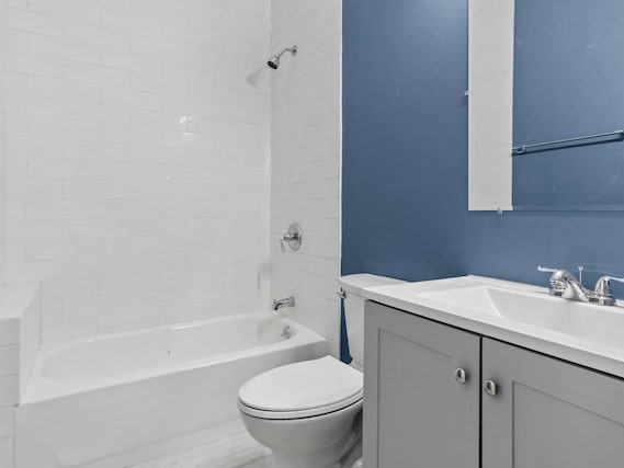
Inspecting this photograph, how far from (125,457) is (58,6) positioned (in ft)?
7.89

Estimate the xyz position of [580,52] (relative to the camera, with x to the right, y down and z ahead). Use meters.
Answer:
(0.77, -0.52, 1.06)

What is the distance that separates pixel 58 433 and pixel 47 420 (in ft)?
0.25

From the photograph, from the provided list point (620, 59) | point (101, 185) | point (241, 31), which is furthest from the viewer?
point (241, 31)

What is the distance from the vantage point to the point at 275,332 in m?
2.58

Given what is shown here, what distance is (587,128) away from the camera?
1047 millimetres

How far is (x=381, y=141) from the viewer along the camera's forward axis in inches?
70.6

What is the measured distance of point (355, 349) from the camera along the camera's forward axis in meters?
1.65

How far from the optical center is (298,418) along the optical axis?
132 centimetres

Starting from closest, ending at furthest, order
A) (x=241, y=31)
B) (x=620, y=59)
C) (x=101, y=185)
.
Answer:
(x=620, y=59)
(x=101, y=185)
(x=241, y=31)

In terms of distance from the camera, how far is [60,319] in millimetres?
2154

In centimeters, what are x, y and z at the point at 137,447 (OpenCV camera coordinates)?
(-80, 98, 172)

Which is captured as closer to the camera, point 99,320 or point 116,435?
point 116,435

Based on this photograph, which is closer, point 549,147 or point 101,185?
point 549,147

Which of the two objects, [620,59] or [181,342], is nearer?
[620,59]

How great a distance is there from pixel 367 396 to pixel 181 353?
1.69 m

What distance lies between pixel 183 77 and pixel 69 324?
1687 millimetres

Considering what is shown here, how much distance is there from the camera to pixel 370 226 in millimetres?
1860

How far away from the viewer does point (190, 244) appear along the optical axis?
253cm

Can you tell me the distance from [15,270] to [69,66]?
1.18m

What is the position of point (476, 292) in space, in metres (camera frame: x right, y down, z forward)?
(0.51, 0.18, 1.14)

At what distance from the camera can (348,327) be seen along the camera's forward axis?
169cm

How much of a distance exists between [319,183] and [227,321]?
3.77ft
